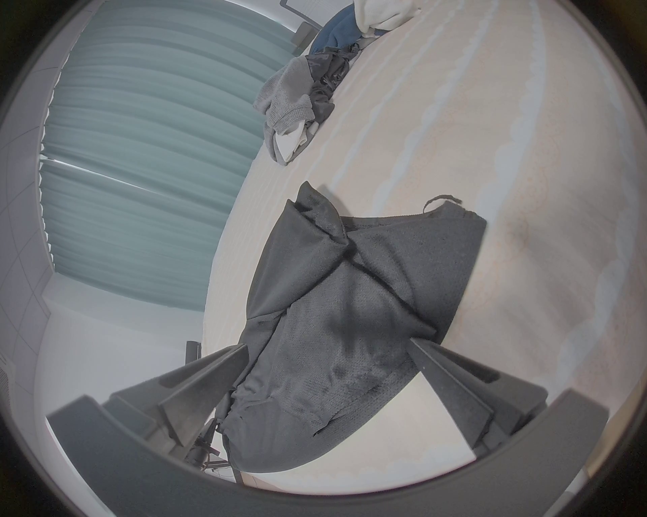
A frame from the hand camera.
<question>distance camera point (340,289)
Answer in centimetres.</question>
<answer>Estimated at 13.6 centimetres.</answer>
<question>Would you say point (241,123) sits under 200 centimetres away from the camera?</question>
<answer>yes</answer>
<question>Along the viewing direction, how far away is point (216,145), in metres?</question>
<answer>Depth: 1.131 metres.</answer>
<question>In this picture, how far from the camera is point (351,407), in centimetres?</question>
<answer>About 9.5 centimetres.</answer>
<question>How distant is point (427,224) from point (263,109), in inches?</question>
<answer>They're about 15.9 inches apart.</answer>
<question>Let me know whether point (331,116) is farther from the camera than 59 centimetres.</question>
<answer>no</answer>
